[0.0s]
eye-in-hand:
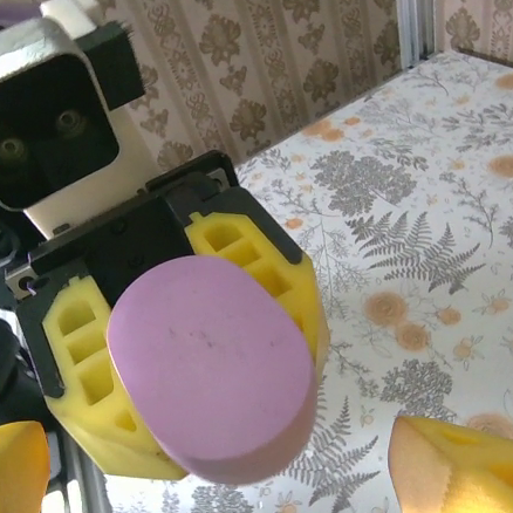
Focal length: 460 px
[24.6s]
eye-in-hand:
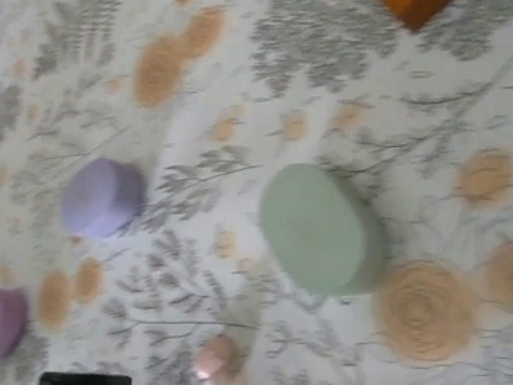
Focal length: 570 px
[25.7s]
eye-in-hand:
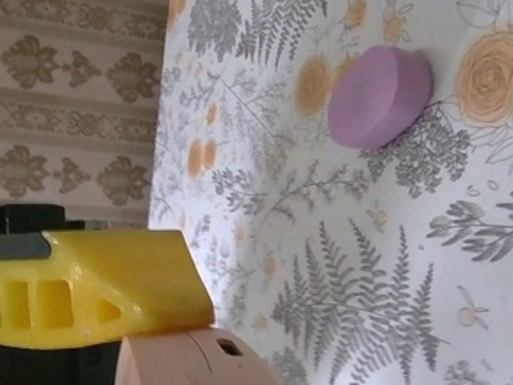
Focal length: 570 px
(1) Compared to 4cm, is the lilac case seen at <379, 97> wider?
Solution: Yes.
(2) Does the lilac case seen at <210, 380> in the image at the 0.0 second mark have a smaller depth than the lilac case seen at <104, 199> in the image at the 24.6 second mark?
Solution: Yes.
